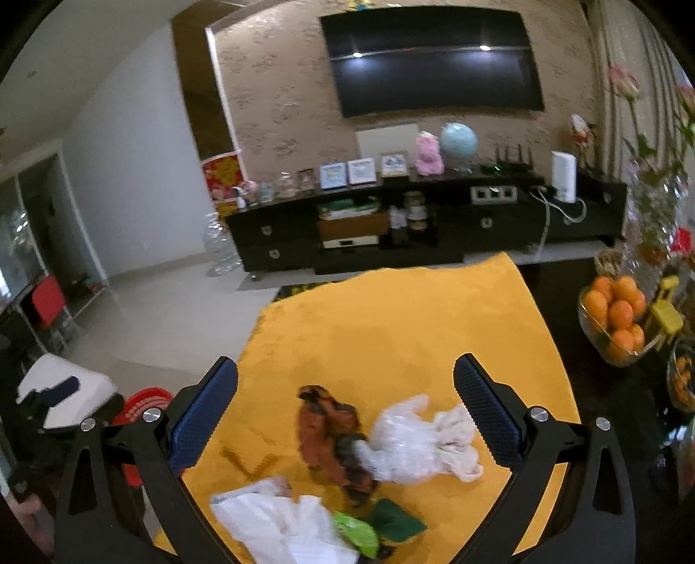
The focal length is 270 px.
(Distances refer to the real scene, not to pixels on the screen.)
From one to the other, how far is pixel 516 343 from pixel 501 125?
148.8 cm

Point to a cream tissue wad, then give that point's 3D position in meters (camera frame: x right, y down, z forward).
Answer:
[458, 438], at (0.112, 0.153, 0.217)

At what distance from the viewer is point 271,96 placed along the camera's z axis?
1.29m

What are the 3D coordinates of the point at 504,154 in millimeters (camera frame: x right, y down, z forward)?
(850, -698, 1122)

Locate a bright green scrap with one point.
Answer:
(359, 532)

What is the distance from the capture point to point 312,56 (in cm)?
112.2

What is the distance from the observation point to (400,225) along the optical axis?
143.9 cm

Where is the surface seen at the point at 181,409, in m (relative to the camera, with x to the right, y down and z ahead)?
(-0.053, 0.040, 0.068)

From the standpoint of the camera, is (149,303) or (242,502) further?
(149,303)

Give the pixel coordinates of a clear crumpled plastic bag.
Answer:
[402,443]

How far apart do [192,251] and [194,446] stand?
7.826ft

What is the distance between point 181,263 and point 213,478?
232.5 cm

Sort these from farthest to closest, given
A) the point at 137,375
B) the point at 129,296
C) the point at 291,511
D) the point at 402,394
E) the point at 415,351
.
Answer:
the point at 129,296
the point at 137,375
the point at 415,351
the point at 402,394
the point at 291,511

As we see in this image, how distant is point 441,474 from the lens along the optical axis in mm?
218

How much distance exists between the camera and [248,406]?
34.7 cm

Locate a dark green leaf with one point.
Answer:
(398, 523)

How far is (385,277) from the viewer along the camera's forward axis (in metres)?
0.56

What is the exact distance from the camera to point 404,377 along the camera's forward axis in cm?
34.4

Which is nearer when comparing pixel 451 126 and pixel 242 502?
pixel 242 502

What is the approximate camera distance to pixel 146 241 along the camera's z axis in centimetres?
207.7

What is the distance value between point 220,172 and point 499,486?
199.0cm
